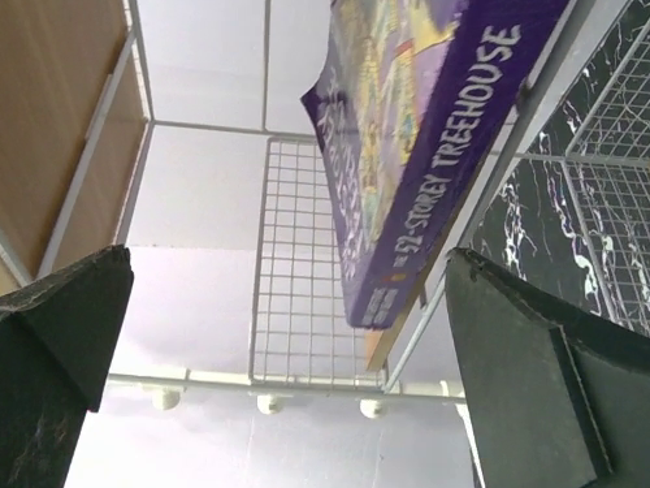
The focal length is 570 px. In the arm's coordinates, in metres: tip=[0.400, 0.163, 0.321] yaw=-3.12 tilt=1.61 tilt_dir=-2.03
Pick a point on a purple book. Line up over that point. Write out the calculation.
Purple book: pixel (425, 96)
Where the gripper would land: right of the picture
Error right in the picture ≈ 0.047 m (measured parallel to the ground, though from here the point appears left of the landing spot)
Error up in the picture ≈ -0.007 m
Picture right, in the arm's axes = (cos(yaw), sin(yaw)) = (cos(-3.12), sin(-3.12)) = (-1.000, -0.022)
Picture up, in the arm's axes = (-sin(yaw), cos(yaw)) = (0.022, -1.000)
Move = error right × picture right + error up × picture up = 0.047 × (-1.000, -0.022) + (-0.007) × (0.022, -1.000) = (-0.047, 0.006) m
New position = tip + move = (0.400, 0.163) + (-0.047, 0.006) = (0.353, 0.169) m
Distance to move = √((-0.047)² + 0.006²) = 0.047 m
Lined up already (within 0.02 m)? 0.047 ≥ 0.02, so no
